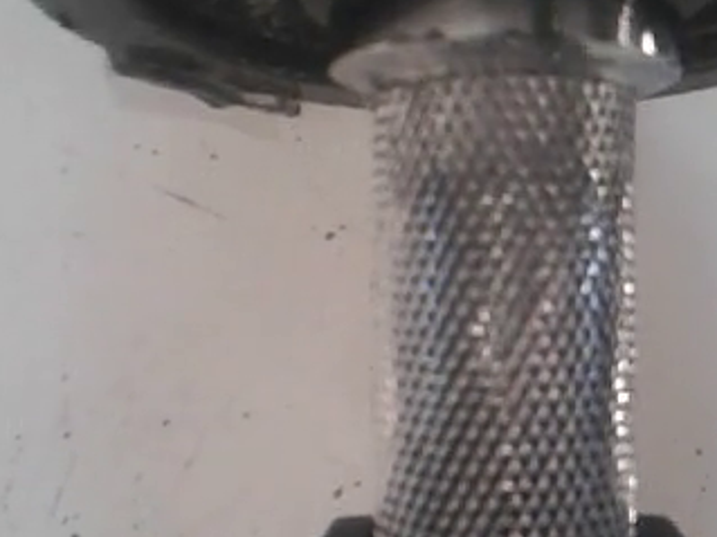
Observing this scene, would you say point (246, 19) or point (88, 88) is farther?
point (88, 88)

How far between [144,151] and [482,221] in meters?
0.068

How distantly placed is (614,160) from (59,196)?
3.01 inches

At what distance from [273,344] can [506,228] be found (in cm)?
6.6

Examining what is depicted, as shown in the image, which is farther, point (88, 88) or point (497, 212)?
point (88, 88)

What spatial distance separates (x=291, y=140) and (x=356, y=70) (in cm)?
5.7

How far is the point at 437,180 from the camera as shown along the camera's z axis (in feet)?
0.281

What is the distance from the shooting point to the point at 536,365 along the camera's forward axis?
0.084 metres

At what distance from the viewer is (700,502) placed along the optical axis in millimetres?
160

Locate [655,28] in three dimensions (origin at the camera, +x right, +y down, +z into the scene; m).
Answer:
(0.023, -0.019, 0.084)

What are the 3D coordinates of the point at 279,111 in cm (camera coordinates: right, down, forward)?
(-1.0, -2.0, 14.3)

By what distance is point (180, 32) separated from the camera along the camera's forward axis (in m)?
0.100

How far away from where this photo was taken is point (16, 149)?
0.137 m

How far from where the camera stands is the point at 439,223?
0.086 metres

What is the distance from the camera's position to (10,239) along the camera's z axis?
137mm

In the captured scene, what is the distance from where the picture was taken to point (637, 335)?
0.520 feet

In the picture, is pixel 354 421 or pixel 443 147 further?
pixel 354 421

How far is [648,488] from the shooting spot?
15.8 centimetres

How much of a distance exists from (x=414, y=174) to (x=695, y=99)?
9.1 centimetres

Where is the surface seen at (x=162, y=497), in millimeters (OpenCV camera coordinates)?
(-24, 29, 141)

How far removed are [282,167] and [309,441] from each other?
0.036m
